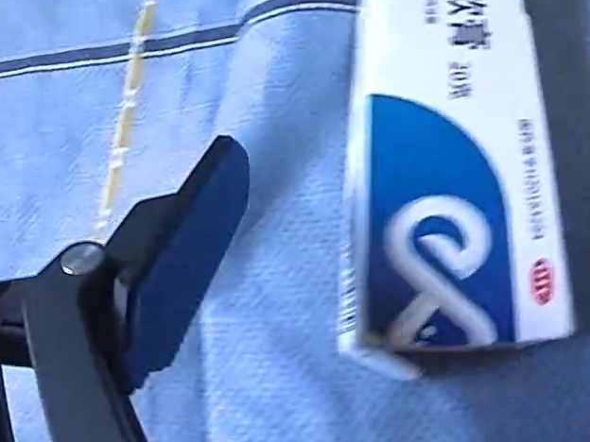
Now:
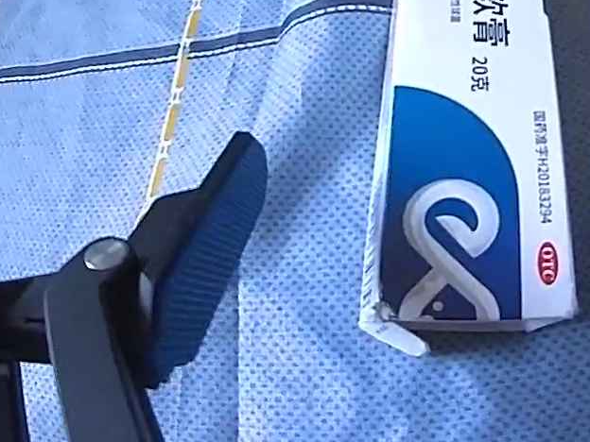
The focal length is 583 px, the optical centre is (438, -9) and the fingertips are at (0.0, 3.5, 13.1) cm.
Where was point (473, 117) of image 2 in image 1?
[455, 127]
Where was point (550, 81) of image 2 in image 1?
[535, 88]
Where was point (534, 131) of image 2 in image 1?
[520, 141]
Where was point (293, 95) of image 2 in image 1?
[254, 100]
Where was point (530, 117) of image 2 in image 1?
[516, 126]
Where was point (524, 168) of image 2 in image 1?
[511, 181]
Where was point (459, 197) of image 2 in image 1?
[445, 214]
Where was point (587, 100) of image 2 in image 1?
[566, 105]
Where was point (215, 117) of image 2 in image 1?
[171, 122]
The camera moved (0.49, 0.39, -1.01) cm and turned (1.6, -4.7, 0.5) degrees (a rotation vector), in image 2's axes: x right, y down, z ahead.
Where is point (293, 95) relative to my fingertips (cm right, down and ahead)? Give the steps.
Same point in image 1: (254, 100)
Lens distortion: small
Corrected for the turn = (254, 100) rotated by (-1.6, 4.7, -0.5) degrees = (306, 116)
Disparity in y = 116 - 95 = 21 px
Pixels from centre = 116 - (-9) = 125 px
Depth = (focal length * move down - pixels from centre * move ahead) / disparity = (583 * 0.39 - 125 * (-1.01)) / 21 = (227.37 - (-126.25)) / 21 = 353.62 / 21 = 16.8 cm
Right of the camera ~ -4.3 cm
Down from the camera ~ 3.1 cm
Offset = (right, down, depth) - fingertips = (-4.3, 3.1, 16.8) - (0.0, 3.5, 13.1) = (-4.3, -0.4, 3.7) cm
Between the fingers? no
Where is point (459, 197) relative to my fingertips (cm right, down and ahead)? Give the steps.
Same point in image 1: (445, 214)
Lens distortion: small
Corrected for the turn = (445, 214) rotated by (-1.6, 4.7, -0.5) degrees = (495, 234)
Disparity in y = 234 - 197 = 37 px
Pixels from centre = 234 - (-9) = 243 px
Depth = (focal length * move down - pixels from centre * move ahead) / disparity = (583 * 0.39 - 243 * (-1.01)) / 37 = (227.37 - (-245.43)) / 37 = 472.8 / 37 = 12.8 cm
Right of the camera ~ 0.5 cm
Down from the camera ~ 4.7 cm
Offset = (right, down, depth) - fingertips = (0.5, 4.7, 12.8) - (0.0, 3.5, 13.1) = (0.5, 1.2, -0.3) cm
Between the fingers? maybe
